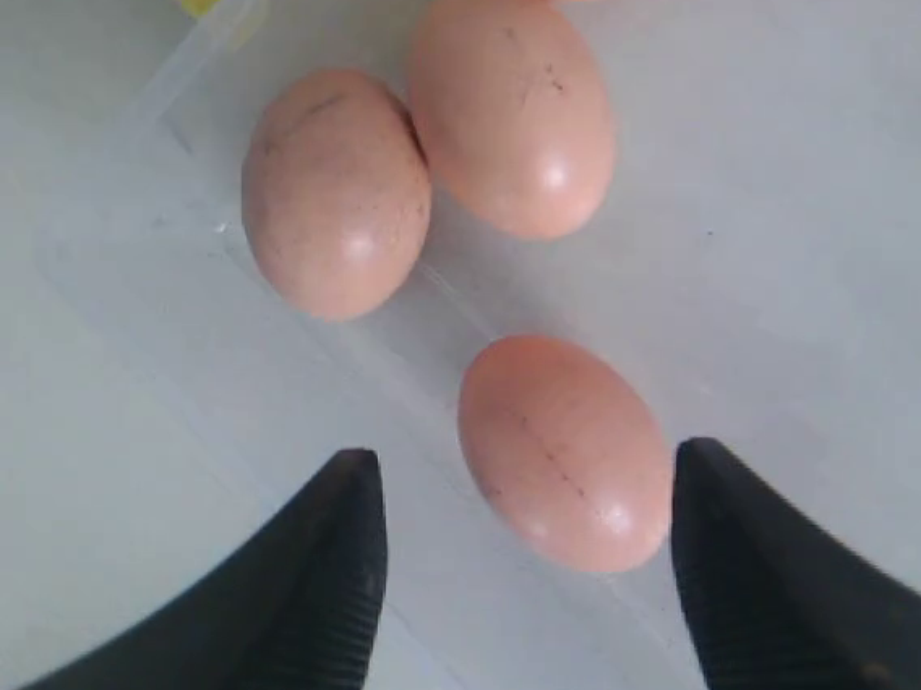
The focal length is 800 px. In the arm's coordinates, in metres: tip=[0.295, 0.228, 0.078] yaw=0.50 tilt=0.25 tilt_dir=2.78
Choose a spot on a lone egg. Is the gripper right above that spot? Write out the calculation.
Lone egg: pixel (565, 451)
Spot straight below the gripper: (558, 400)
Error right in the picture: about 0.002 m
Error up in the picture: about -0.009 m
Picture right, in the arm's axes = (cos(yaw), sin(yaw)) = (cos(0.50), sin(0.50)) = (0.878, 0.479)
Picture up, in the arm's axes = (-sin(yaw), cos(yaw)) = (-0.479, 0.878)
Move = error right * picture right + error up * picture up = 0.002 * (0.878, 0.479) + (-0.009) * (-0.479, 0.878) = (0.006, -0.007) m
New position = tip + move = (0.295, 0.228) + (0.006, -0.007) = (0.301, 0.221) m
Distance to move = sqrt(0.006^2 + (-0.007)^2) = 0.009 m
Lined up (within 0.02 m)? 0.009 < 0.02, so yes
